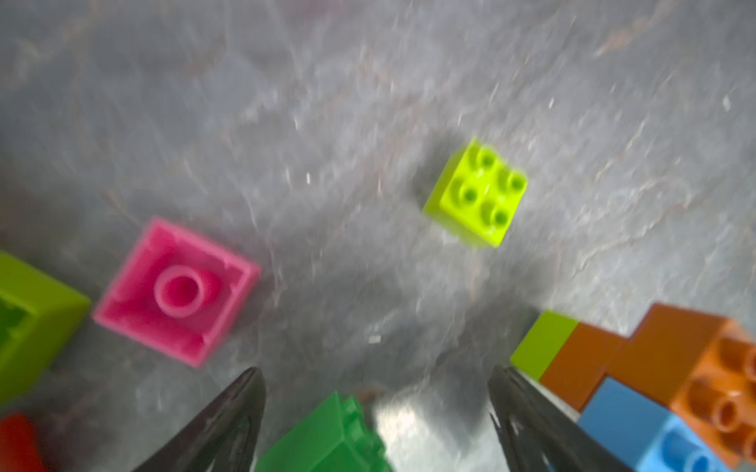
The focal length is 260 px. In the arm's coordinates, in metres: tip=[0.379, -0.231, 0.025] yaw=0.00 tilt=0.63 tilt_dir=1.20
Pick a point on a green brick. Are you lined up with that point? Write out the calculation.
Green brick: pixel (327, 437)
Spot straight below the gripper: (363, 366)
Offset right in the picture ≈ -0.017 m
Offset up in the picture ≈ -0.012 m
Picture right, in the arm's axes = (cos(yaw), sin(yaw)) = (cos(0.00), sin(0.00)) = (1.000, 0.000)
Picture up, in the arm's axes = (-sin(yaw), cos(yaw)) = (0.000, 1.000)
Move = offset right · picture right + offset up · picture up = -0.017 · (1.000, 0.000) + (-0.012) · (0.000, 1.000) = (-0.017, -0.012) m
Goal = tip + move = (0.379, -0.231) + (-0.017, -0.012) = (0.362, -0.243) m
Distance to move = √((-0.017)² + (-0.012)²) = 0.021 m
Lined up (within 0.02 m)? 0.021 ≥ 0.02, so no
